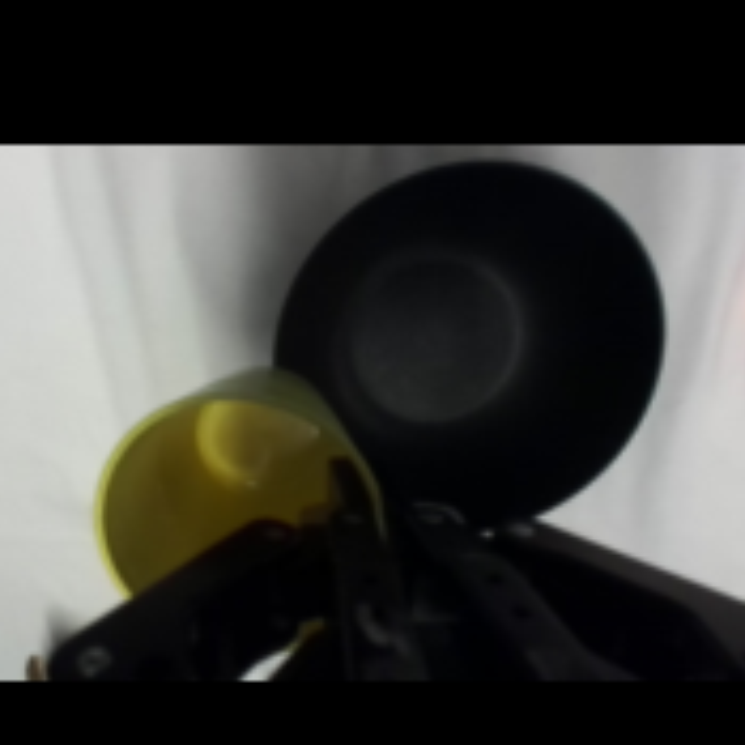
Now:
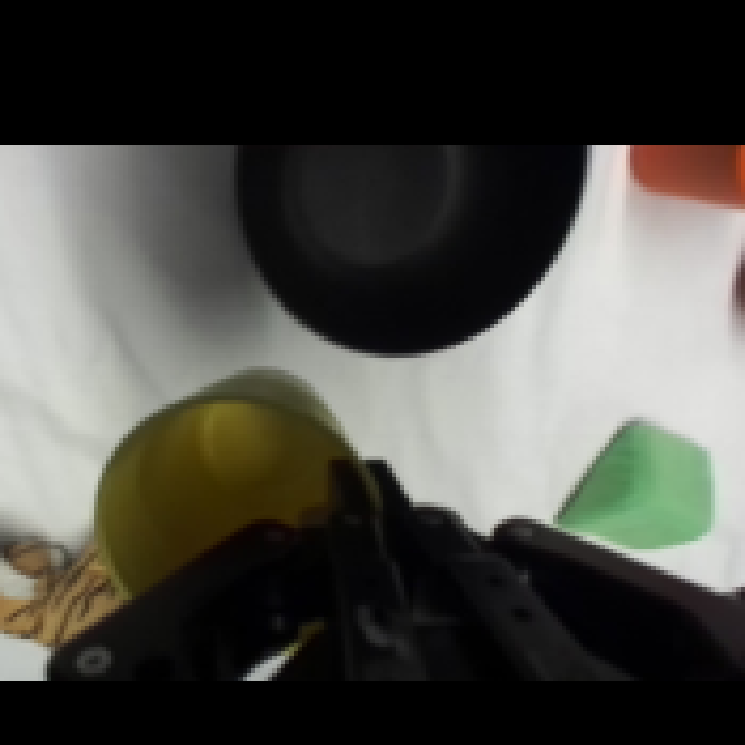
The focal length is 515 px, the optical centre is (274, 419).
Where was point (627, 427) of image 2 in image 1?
out of view
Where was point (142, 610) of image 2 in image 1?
on the gripper
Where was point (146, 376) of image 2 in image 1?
hidden
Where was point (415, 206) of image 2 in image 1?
[484, 347]
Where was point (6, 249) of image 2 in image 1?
[86, 384]
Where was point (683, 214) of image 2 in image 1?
out of view
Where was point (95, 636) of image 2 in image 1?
on the gripper
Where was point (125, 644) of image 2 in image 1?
on the gripper
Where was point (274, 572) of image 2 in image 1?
on the gripper
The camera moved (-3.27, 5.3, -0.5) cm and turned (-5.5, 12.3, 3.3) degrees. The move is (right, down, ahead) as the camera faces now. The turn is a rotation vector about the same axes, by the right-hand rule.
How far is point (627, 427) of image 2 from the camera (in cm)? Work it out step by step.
In image 1: out of view, so can't triangulate
Depth ~ 38.4 cm
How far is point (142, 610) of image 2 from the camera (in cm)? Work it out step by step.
In image 1: it moves with the camera, so can't triangulate
Depth ~ 9.1 cm
